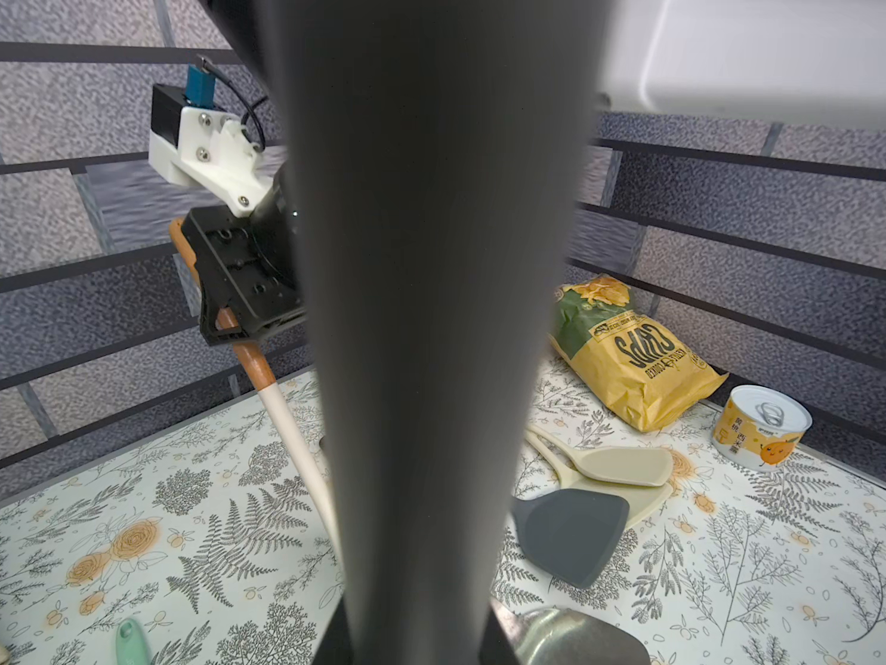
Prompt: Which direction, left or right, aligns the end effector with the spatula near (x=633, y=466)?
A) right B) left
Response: A

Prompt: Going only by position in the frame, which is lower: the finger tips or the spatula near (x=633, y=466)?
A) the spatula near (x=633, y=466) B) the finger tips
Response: B

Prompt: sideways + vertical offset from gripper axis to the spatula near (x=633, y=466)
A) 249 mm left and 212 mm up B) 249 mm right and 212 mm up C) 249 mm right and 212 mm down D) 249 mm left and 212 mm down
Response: C

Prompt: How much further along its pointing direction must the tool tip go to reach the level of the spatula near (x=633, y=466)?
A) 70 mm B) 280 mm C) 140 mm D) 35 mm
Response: B

